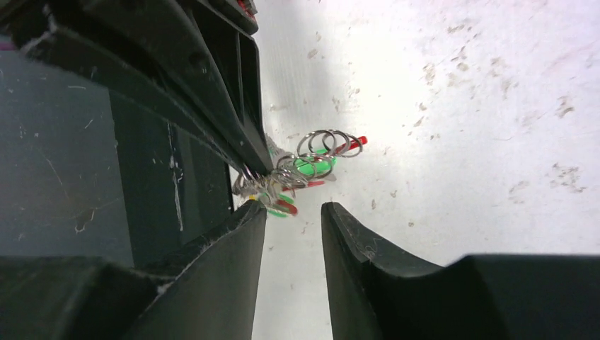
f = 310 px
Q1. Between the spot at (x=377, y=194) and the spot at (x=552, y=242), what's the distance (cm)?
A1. 18.2 centimetres

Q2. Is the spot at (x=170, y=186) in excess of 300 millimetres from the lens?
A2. Yes

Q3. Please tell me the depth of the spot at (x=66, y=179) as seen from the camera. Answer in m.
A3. 0.383 metres

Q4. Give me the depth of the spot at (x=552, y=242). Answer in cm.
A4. 31.0 centimetres

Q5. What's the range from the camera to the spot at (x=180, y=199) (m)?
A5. 0.363 metres

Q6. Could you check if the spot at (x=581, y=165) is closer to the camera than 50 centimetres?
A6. Yes

